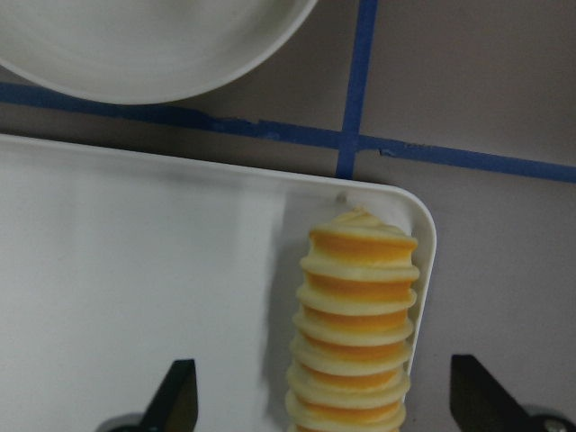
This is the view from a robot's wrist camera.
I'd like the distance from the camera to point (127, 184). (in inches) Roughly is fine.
9 inches

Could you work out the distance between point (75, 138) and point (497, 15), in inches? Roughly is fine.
9 inches

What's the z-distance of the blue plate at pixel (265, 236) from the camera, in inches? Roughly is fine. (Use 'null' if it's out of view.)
null

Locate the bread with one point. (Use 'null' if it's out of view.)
(355, 334)

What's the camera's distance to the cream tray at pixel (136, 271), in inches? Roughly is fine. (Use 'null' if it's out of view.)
9 inches

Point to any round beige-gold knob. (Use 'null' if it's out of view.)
null

